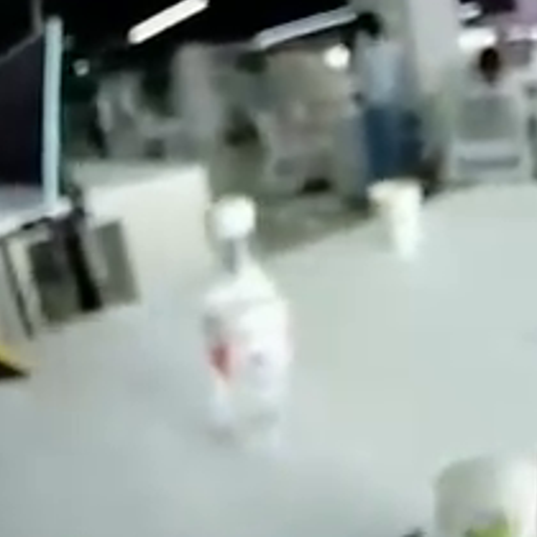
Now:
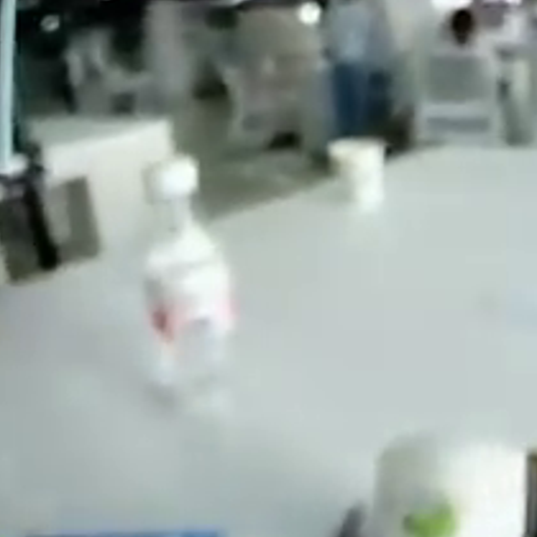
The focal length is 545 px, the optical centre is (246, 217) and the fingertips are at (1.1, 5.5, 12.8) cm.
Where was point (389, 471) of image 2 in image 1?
[447, 494]
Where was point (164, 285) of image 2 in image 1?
[223, 322]
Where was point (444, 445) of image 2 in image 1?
[499, 466]
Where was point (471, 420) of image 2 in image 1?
[518, 443]
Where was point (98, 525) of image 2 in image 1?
out of view
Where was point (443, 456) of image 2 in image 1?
[500, 476]
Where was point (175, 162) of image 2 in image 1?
[226, 204]
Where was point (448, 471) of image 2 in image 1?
[505, 489]
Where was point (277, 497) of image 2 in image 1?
[339, 525]
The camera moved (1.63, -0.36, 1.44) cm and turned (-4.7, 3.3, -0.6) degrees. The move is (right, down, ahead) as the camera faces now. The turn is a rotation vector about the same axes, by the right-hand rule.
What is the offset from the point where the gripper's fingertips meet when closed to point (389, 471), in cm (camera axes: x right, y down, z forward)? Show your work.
Same point in image 1: (447, 494)
Lens distortion: too large to triangulate
Estimated depth ≈ 21.0 cm
Right of the camera ≈ 6.2 cm
Down from the camera ≈ 10.9 cm
From the fingertips = (right, down, depth) − fingertips = (6.2, 10.9, 21.0) − (1.1, 5.5, 12.8) = (5.1, 5.4, 8.2) cm
Between the fingers? no
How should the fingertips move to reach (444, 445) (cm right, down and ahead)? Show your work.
Same point in image 1: (499, 466)
Lens distortion: too large to triangulate
Estimated depth ≈ 20.1 cm
Right of the camera ≈ 8.2 cm
Down from the camera ≈ 9.5 cm
From the fingertips = (right, down, depth) − fingertips = (8.2, 9.5, 20.1) − (1.1, 5.5, 12.8) = (7.1, 4.0, 7.3) cm
Between the fingers? no
